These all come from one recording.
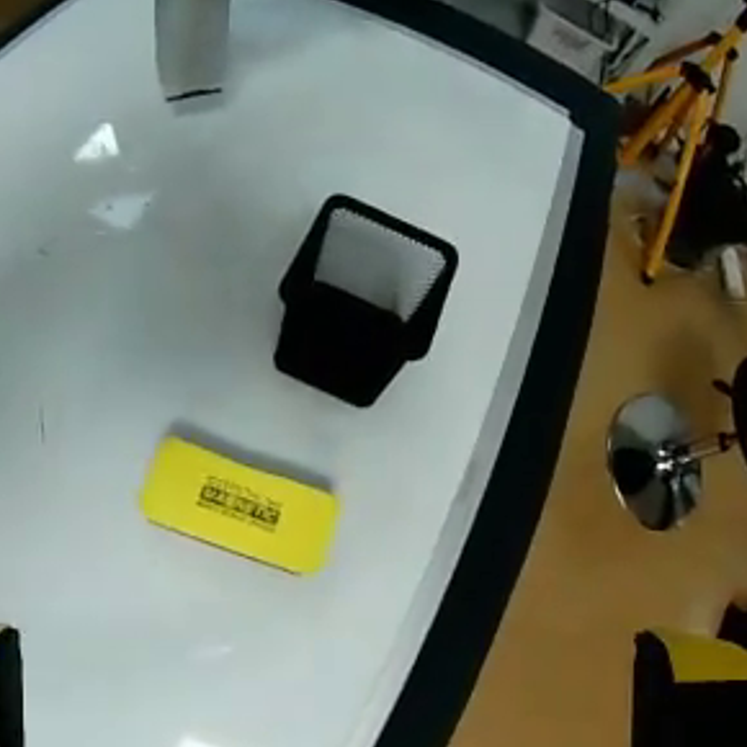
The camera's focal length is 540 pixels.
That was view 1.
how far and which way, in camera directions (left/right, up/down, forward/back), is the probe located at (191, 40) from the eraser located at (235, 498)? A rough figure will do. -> left: 4 centimeters / up: 30 centimeters / back: 0 centimeters
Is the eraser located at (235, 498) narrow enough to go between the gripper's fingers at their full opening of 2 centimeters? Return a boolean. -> false
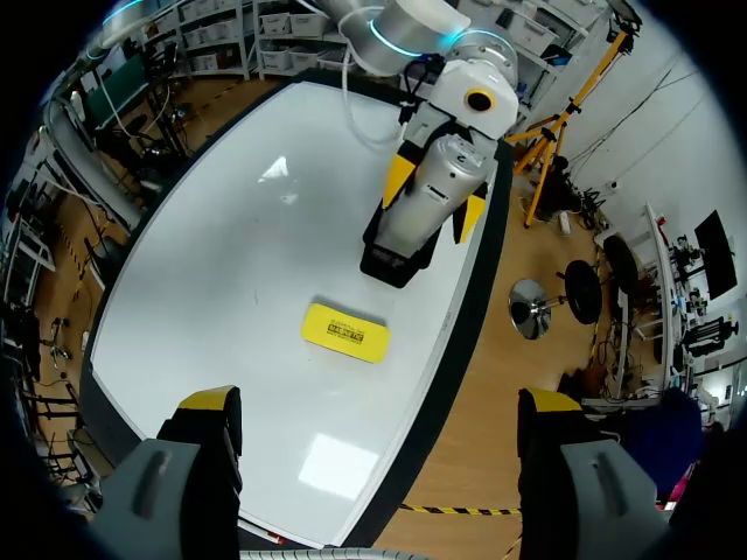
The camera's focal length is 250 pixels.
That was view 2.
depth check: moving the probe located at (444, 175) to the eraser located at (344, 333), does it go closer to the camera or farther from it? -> farther
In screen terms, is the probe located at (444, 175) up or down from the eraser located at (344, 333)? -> up
